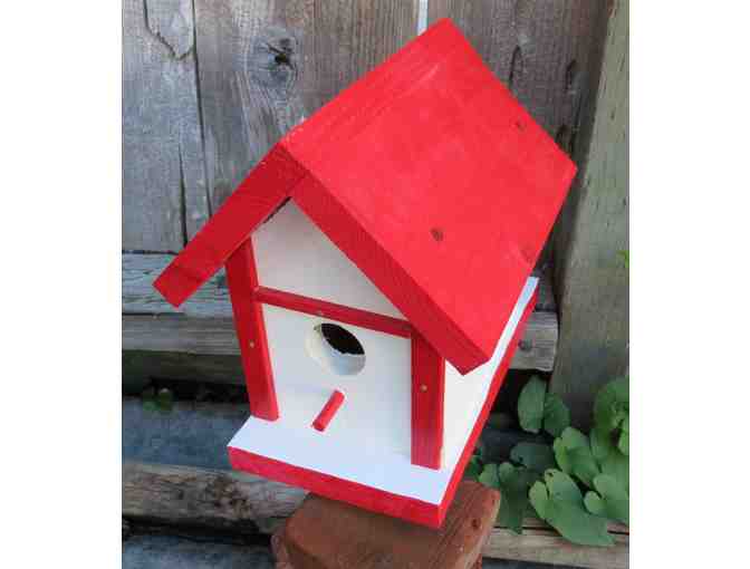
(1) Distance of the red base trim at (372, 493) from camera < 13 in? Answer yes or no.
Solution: no
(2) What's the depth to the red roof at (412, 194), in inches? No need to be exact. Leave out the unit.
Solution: 25
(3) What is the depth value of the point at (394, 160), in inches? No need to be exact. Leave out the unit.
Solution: 25
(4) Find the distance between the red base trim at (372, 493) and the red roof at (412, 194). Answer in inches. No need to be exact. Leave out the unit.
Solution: 8
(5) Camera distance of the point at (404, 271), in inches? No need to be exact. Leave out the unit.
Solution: 24
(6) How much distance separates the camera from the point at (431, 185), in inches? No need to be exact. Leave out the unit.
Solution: 26
